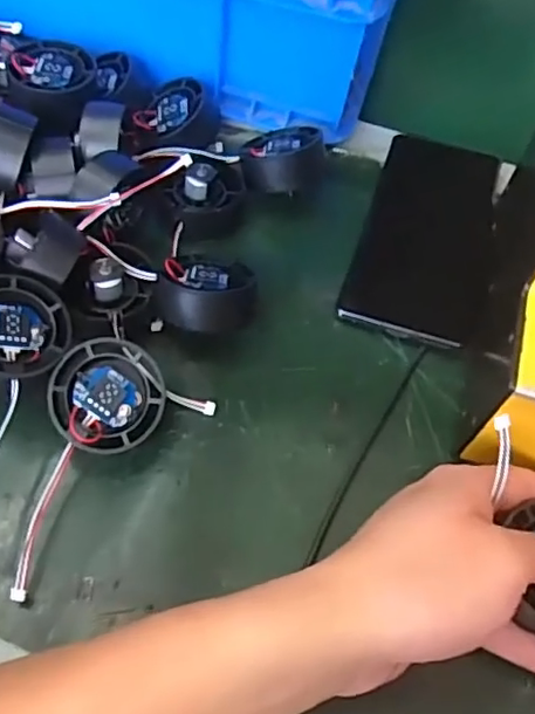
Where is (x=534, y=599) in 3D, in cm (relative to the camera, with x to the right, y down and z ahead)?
(10.9, 9.9, 28.5)

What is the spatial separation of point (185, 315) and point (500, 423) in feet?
0.537

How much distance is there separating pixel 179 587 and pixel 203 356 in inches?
4.76

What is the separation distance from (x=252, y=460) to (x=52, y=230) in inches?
6.05

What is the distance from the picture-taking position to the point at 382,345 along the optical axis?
385mm

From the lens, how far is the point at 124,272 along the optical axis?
360 millimetres

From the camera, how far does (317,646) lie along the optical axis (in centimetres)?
22.9

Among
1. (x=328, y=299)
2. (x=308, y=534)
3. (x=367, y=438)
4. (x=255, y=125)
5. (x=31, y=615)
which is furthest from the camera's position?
(x=255, y=125)

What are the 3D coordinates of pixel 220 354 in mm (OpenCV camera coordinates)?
(-25, -2, 368)

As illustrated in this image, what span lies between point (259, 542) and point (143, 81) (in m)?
0.307

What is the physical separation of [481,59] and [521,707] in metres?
1.124

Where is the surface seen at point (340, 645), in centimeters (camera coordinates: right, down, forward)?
(2.4, 9.5, 22.9)

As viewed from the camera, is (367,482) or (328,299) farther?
(328,299)

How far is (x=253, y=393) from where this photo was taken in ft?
1.166

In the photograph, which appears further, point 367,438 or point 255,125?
point 255,125

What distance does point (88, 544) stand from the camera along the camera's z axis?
0.306 metres

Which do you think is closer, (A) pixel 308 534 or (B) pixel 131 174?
(A) pixel 308 534

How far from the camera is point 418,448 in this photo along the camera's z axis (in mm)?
354

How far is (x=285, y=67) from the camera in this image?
1.413ft

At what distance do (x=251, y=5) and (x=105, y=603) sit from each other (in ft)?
1.116

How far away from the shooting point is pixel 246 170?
0.425 m

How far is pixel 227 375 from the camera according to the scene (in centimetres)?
36.1

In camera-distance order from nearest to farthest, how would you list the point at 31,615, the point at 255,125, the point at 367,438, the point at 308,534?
1. the point at 31,615
2. the point at 308,534
3. the point at 367,438
4. the point at 255,125
